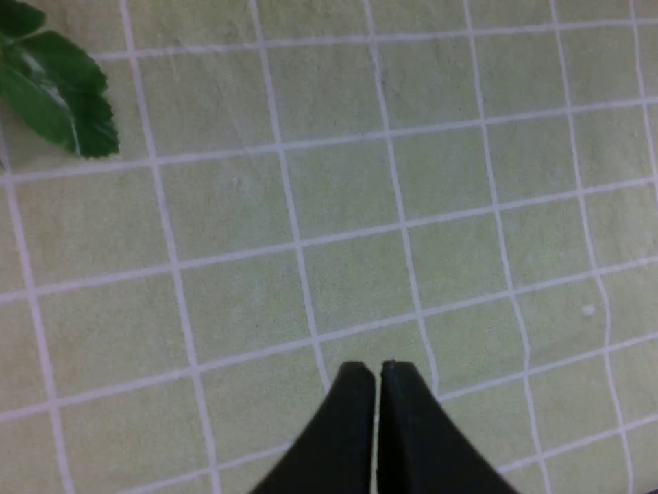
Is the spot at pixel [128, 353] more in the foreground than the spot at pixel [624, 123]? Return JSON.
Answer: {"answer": true}
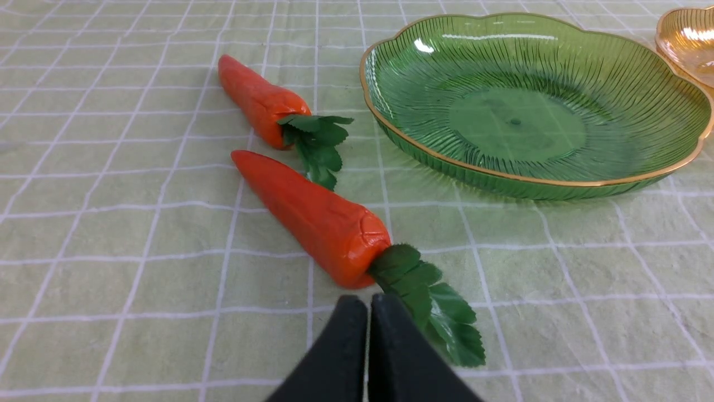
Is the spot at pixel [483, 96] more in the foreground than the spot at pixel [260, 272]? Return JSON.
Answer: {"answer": false}
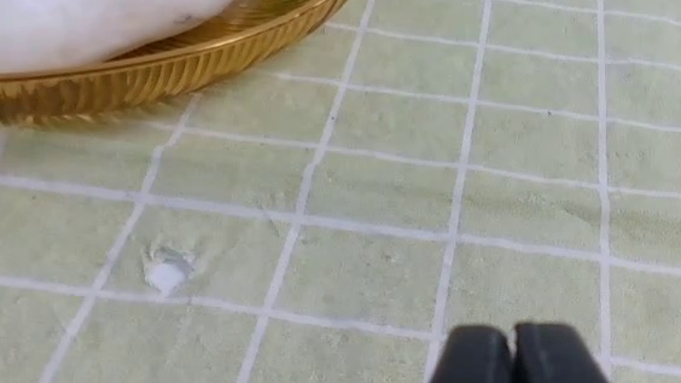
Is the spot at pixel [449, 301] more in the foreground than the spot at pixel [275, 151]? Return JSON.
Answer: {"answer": true}
